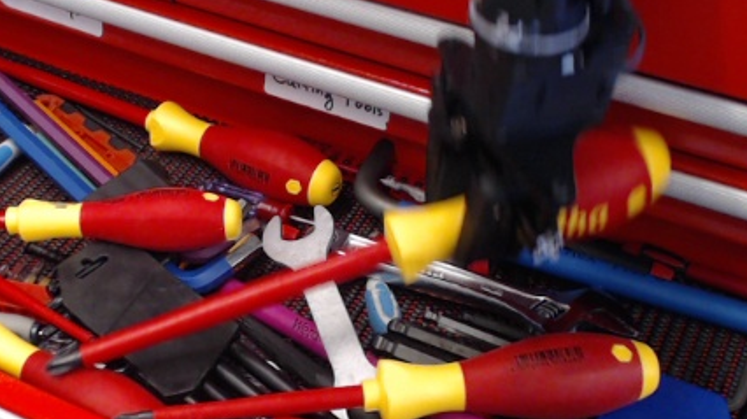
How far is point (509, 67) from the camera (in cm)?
35.5
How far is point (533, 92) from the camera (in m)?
0.365
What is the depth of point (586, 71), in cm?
36.5
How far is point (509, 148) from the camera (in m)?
0.376
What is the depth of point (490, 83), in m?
0.371
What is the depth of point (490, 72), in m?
0.369
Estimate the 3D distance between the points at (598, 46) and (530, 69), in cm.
2.5
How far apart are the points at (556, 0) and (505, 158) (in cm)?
6.1
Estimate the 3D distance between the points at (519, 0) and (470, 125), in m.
0.056
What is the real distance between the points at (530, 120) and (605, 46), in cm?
3.5
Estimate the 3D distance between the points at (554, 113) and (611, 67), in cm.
2.4
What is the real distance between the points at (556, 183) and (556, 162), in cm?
1.1
